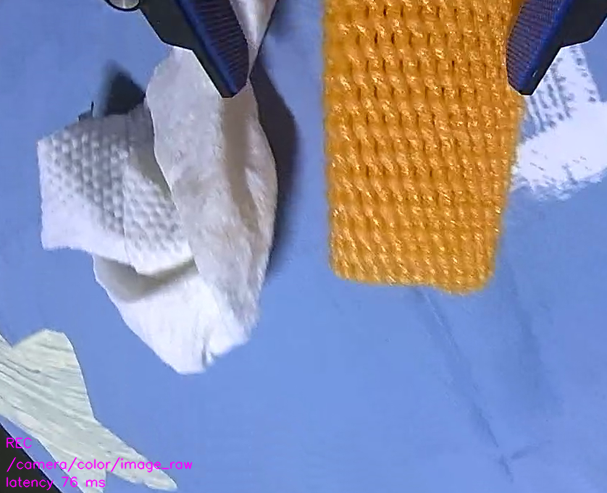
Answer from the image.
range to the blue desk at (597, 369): 174 millimetres.
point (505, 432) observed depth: 202 millimetres.
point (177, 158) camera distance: 128 millimetres.
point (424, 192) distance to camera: 127 millimetres.
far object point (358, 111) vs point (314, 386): Point (314, 386).
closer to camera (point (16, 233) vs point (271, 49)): Point (271, 49).
